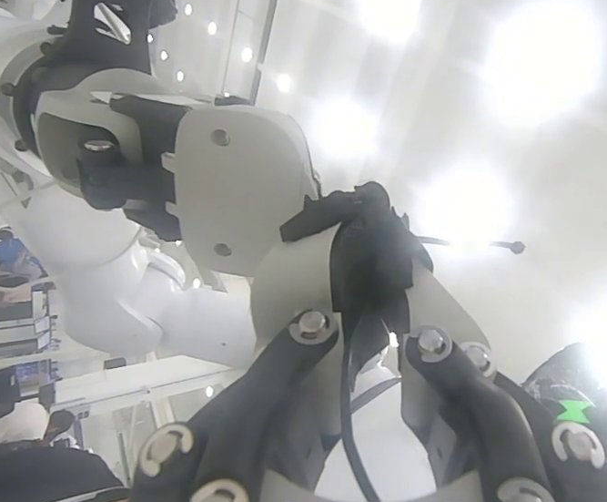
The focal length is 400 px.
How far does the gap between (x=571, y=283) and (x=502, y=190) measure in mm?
1223

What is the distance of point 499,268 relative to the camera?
419.8 centimetres

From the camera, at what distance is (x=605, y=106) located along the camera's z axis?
3.473 meters

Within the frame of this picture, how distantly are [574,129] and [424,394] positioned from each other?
4666mm

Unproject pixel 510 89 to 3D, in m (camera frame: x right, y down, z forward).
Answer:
(2.222, -1.716, 3.903)

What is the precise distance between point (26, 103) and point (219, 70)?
21.894 feet

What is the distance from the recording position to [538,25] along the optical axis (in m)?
3.699

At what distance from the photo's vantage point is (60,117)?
0.162 meters

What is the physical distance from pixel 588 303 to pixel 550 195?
1211 mm

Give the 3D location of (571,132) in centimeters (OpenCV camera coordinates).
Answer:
(274.9, -121.3, 365.3)

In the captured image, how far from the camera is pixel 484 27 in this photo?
397.6cm

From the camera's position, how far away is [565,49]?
11.813 ft

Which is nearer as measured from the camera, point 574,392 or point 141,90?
point 141,90

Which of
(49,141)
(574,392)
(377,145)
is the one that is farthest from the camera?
(377,145)

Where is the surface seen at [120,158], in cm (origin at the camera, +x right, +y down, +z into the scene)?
(-5.9, -3.2, 15.1)

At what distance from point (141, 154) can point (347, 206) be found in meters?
0.076

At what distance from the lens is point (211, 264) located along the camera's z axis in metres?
0.154

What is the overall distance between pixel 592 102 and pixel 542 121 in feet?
1.605

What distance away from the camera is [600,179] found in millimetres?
3563

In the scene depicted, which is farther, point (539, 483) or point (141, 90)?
point (141, 90)

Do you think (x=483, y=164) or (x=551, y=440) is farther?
(x=483, y=164)

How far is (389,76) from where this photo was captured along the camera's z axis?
4.728 meters

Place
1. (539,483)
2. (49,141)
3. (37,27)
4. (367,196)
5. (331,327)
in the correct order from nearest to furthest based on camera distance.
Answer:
(539,483) < (331,327) < (367,196) < (49,141) < (37,27)
